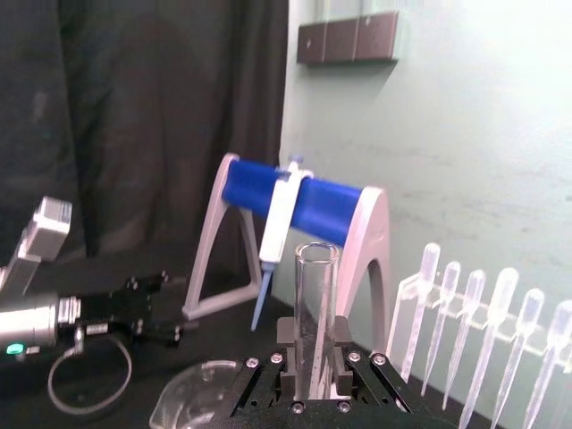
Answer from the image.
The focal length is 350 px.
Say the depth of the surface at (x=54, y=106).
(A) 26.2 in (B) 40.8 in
(A) 26.2 in
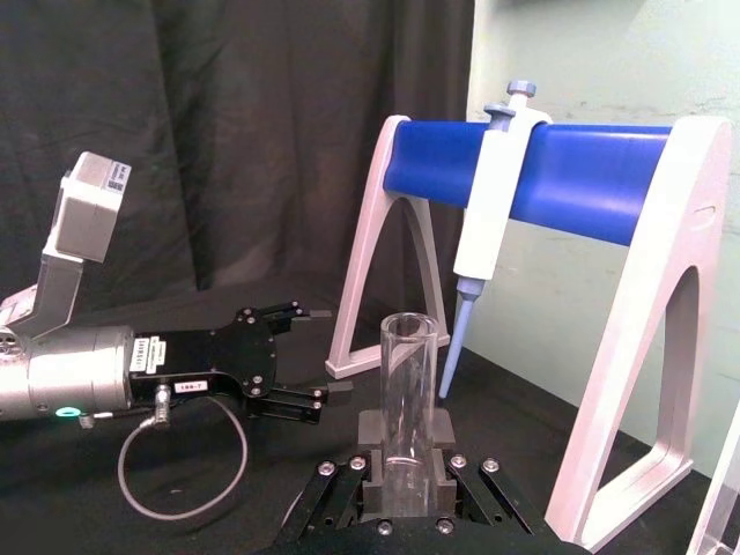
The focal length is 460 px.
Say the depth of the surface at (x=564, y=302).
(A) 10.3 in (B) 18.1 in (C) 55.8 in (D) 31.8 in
(D) 31.8 in
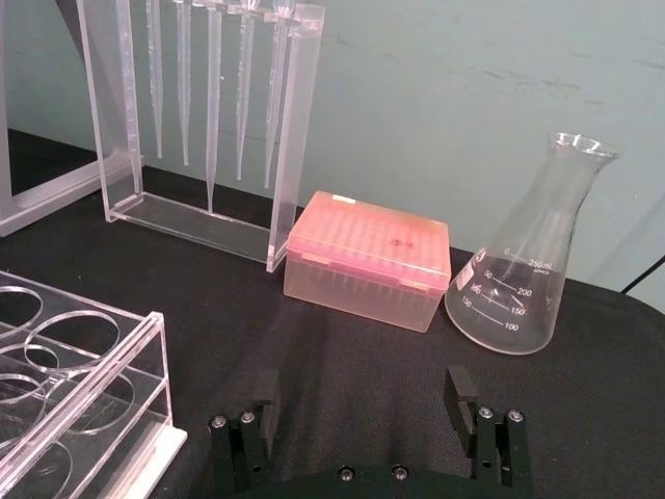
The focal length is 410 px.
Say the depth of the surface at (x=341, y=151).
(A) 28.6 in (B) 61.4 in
(A) 28.6 in
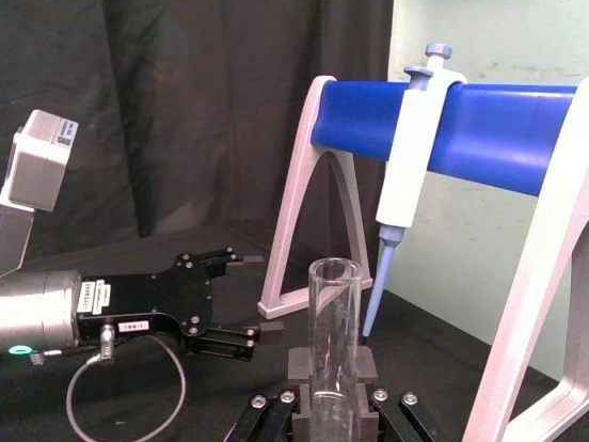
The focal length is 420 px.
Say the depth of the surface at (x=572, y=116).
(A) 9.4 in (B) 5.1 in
(A) 9.4 in
